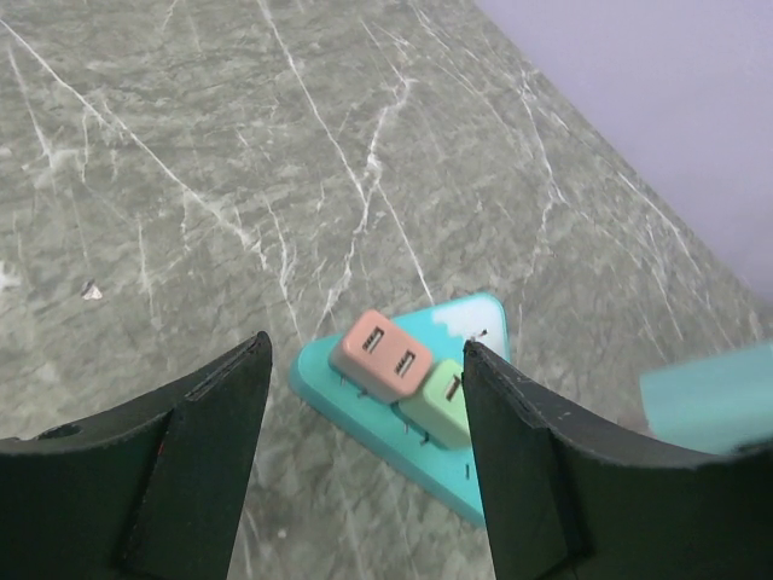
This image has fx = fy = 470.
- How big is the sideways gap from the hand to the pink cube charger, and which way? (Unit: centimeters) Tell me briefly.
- 0.2 centimetres right or so.
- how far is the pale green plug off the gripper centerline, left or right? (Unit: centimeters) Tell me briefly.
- Looks like 2.9 centimetres right.
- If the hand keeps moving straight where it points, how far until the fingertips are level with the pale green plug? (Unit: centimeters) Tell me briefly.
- Close to 1.5 centimetres.
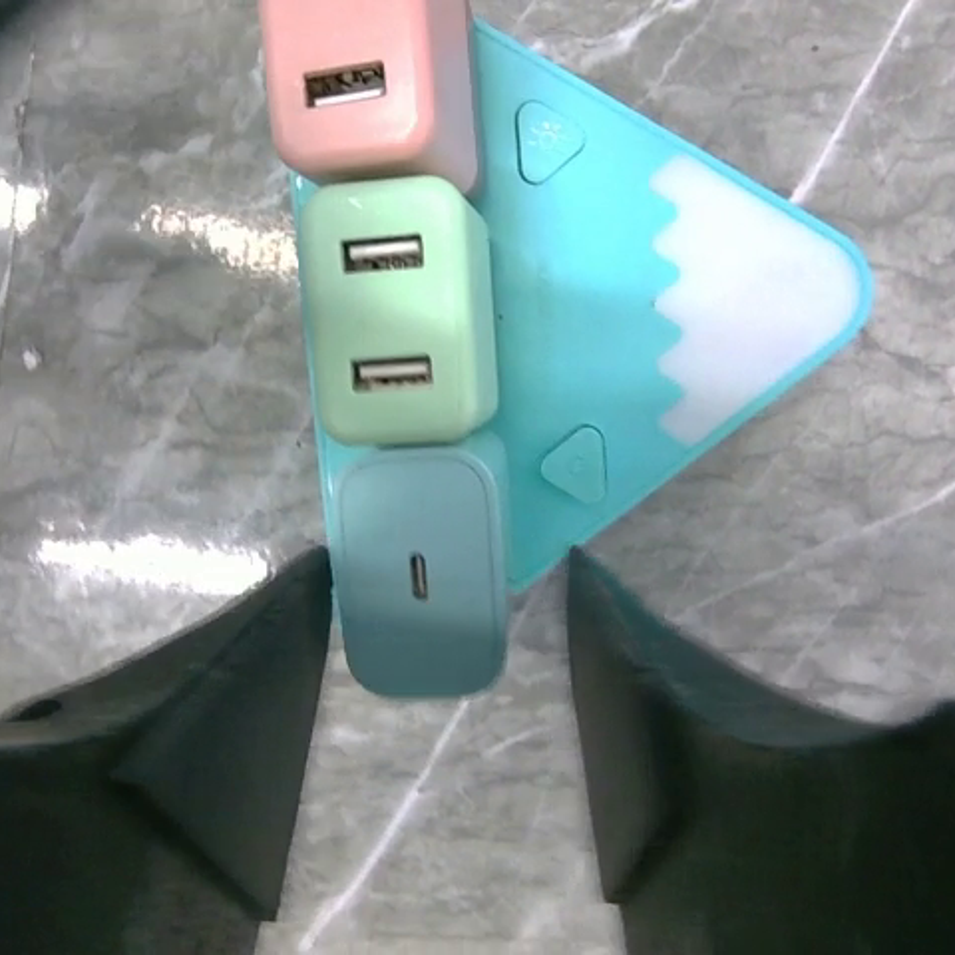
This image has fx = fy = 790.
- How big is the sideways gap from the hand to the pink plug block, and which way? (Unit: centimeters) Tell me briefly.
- 1.0 centimetres left or so.
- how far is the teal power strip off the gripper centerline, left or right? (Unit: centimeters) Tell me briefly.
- Looks like 4.4 centimetres right.
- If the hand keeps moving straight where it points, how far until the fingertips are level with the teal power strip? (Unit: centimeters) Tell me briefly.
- Close to 4.5 centimetres.
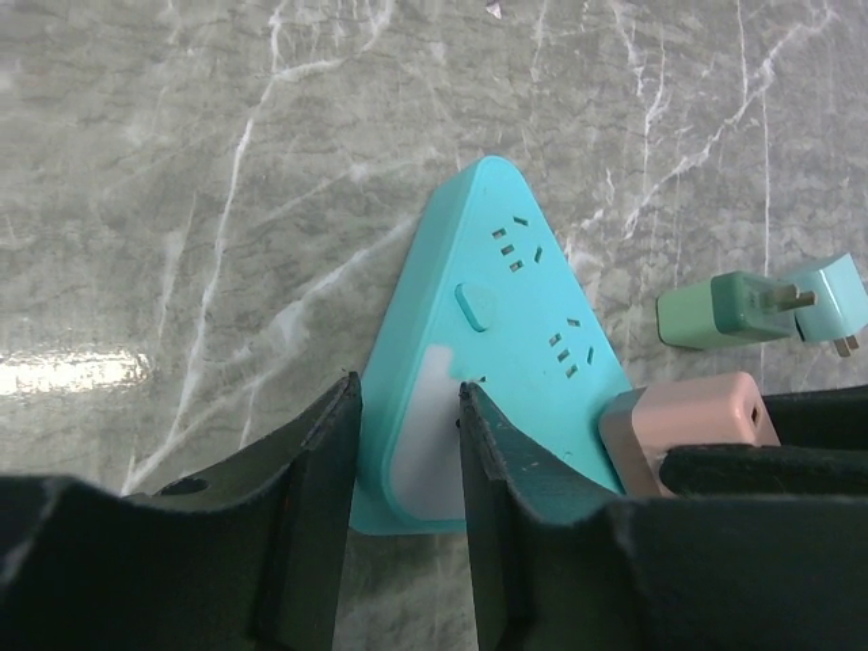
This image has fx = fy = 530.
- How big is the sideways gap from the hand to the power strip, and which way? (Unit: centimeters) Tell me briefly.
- 2.4 centimetres right or so.
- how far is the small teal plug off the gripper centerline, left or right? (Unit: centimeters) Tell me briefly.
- Looks like 23.5 centimetres right.
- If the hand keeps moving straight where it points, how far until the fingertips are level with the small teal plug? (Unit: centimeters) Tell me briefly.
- Close to 11.8 centimetres.
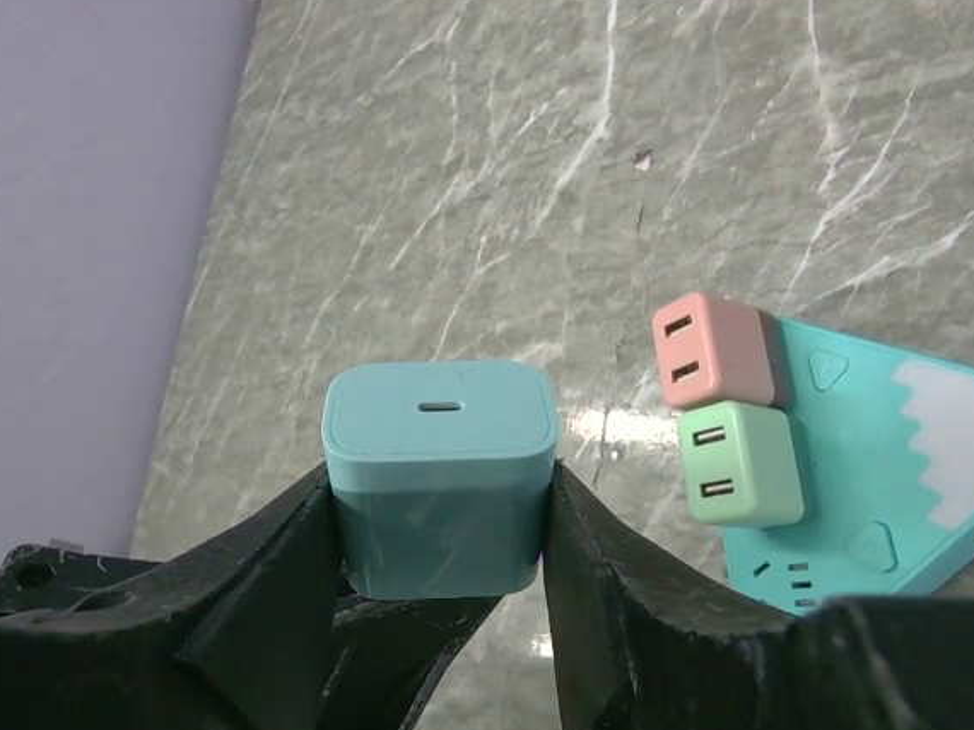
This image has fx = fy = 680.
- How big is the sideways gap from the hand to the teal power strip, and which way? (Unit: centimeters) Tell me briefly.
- 15.0 centimetres right or so.
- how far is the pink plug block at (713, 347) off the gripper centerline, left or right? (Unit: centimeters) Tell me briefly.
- Looks like 9.1 centimetres right.
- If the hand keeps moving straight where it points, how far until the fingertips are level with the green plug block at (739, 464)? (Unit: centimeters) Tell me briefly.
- Close to 4.3 centimetres.
